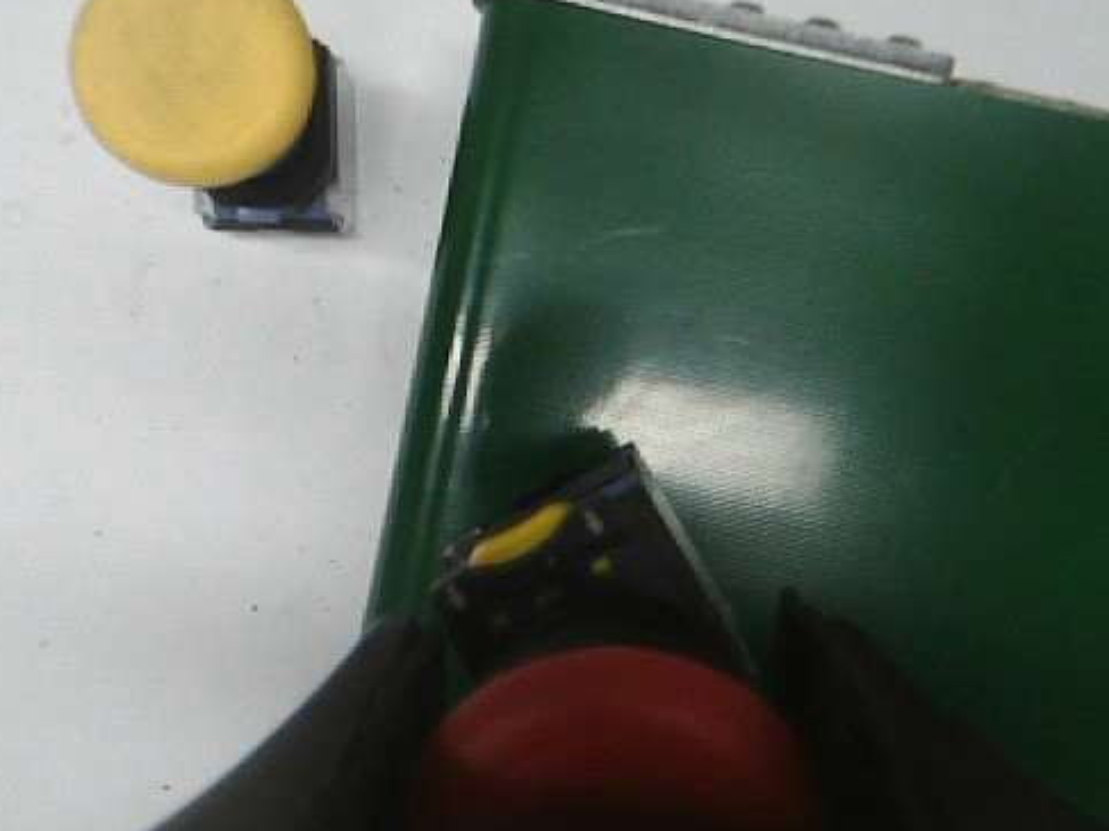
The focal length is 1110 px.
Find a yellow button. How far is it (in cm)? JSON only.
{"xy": [190, 44], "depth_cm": 17.9}
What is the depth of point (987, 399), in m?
0.193
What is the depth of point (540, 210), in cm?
18.6
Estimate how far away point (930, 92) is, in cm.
18.9
